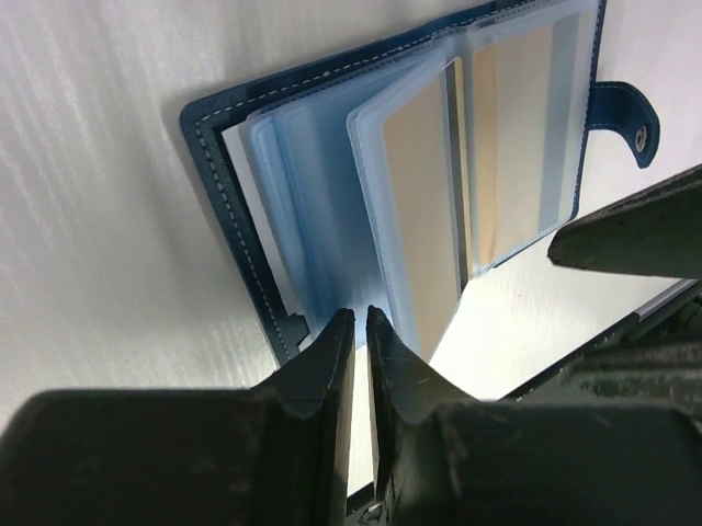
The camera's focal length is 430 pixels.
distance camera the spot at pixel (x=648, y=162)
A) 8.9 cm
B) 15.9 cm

B) 15.9 cm

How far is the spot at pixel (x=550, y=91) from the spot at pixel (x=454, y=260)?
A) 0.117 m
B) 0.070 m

B) 0.070 m

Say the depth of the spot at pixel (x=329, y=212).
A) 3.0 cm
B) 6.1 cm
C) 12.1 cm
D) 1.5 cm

C) 12.1 cm

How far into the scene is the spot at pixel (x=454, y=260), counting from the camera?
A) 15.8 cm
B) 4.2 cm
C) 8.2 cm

A) 15.8 cm

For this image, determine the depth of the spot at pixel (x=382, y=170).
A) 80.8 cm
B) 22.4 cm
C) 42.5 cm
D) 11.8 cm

D) 11.8 cm

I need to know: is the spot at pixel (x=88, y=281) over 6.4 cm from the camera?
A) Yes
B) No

A) Yes

